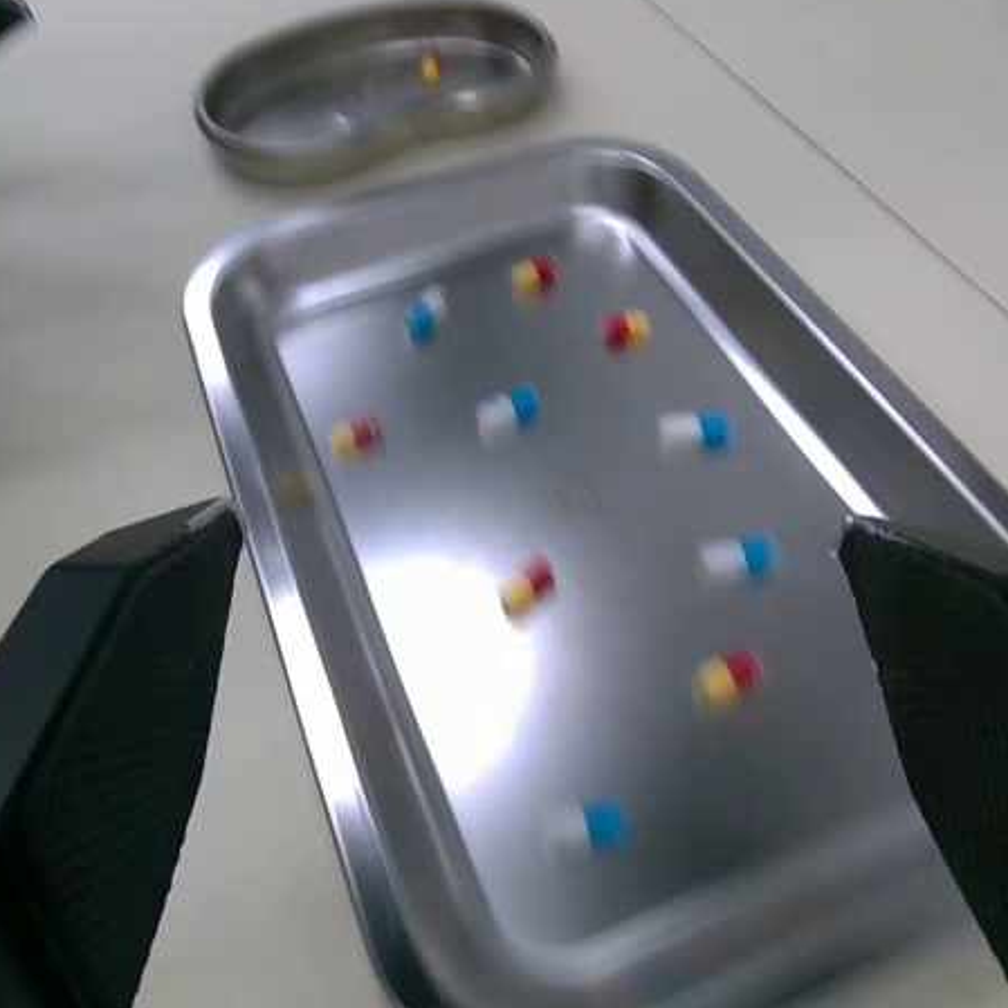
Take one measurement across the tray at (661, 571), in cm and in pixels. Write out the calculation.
Real span ~ 20.5 cm
Edge pixels: (291, 680), (987, 476)
Span in pixels = sqrt((987 - 291)**2 + (680 - 476)**2) = 725 px
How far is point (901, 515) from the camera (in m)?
0.272
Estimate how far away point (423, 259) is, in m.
0.360
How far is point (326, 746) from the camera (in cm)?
21.4
